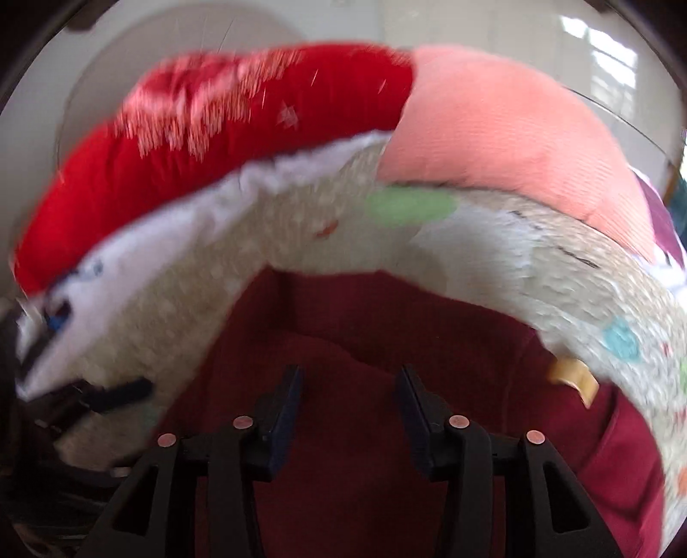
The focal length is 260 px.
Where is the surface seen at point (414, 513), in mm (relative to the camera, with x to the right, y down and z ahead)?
(33, 98, 93)

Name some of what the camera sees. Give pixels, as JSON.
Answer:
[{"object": "tan tag", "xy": [573, 378]}]

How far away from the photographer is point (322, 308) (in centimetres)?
17.1

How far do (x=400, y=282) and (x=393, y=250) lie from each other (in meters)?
0.044

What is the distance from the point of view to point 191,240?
0.814 ft

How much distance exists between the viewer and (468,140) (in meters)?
0.199

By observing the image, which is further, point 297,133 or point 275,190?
point 297,133

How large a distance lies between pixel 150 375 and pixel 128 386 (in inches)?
0.92

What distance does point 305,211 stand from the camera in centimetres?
25.5

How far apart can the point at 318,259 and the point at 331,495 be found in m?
0.170

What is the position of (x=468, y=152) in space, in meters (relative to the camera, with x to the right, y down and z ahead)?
(0.120, -0.148, 0.206)

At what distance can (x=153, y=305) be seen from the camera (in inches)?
7.82

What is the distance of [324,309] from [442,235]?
0.404 feet

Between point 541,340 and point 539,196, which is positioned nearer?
point 541,340

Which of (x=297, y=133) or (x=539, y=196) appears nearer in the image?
(x=539, y=196)

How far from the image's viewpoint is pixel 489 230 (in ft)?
0.687

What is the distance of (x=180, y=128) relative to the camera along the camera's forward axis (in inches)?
9.19

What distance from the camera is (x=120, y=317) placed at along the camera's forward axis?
191 mm
